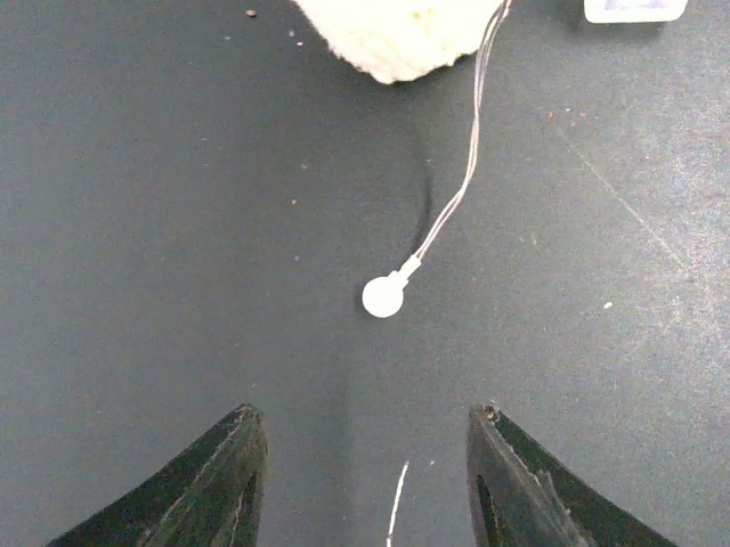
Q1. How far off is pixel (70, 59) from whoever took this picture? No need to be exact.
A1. About 0.23 meters

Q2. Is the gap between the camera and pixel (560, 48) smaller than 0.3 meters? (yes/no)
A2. Yes

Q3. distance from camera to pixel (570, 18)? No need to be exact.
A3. About 0.18 meters

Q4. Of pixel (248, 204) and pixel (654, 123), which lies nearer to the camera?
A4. Pixel (654, 123)

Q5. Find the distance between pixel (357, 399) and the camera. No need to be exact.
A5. About 0.18 meters

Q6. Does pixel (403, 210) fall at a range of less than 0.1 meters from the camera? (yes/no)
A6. No

